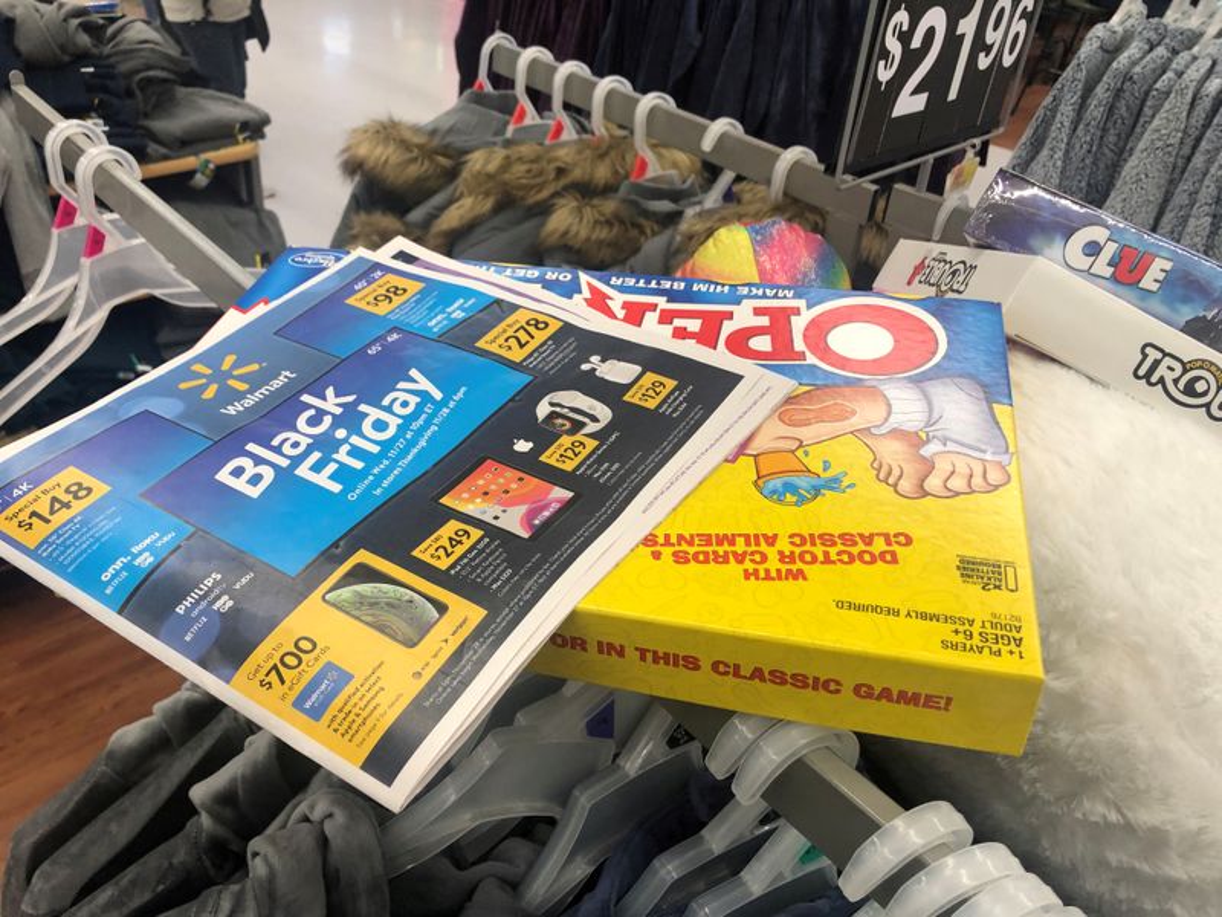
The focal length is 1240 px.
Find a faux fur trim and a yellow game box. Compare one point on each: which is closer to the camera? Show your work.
Faux fur trim: at (543, 179), depth: about 131.4 cm
Yellow game box: at (833, 524), depth: about 62.7 cm
Comparison: 62.7 < 131.4
Closer to the camera: yellow game box
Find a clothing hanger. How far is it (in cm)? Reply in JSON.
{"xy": [510, 775], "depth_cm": 73.7}
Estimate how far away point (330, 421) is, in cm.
70.0
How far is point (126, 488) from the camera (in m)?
0.662
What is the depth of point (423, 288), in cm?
80.9
